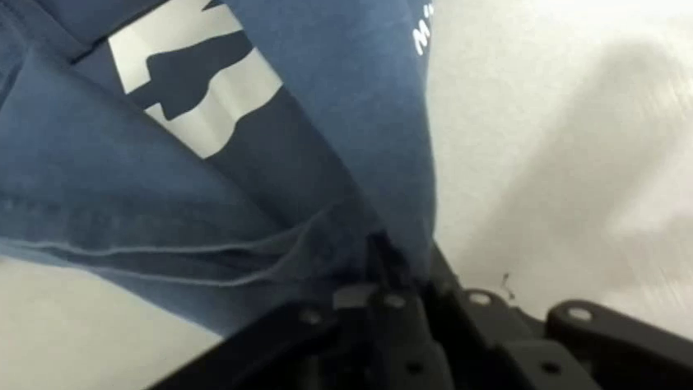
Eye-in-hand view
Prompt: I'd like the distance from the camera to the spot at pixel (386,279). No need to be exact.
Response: 0.14 meters or so.

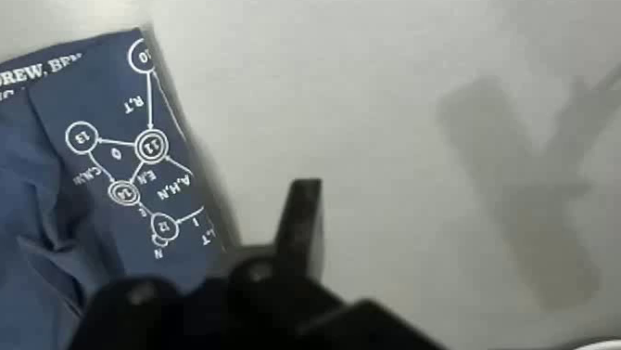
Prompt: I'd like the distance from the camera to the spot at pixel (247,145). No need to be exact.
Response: 0.59 meters or so.

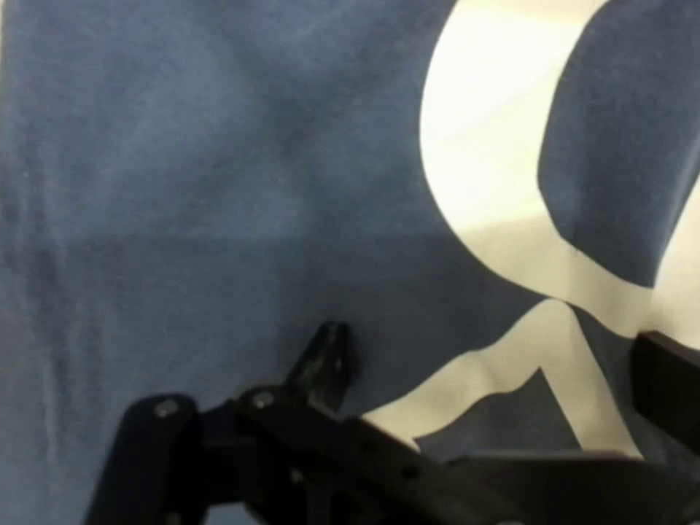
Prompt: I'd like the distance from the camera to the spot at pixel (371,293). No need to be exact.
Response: 0.15 meters or so.

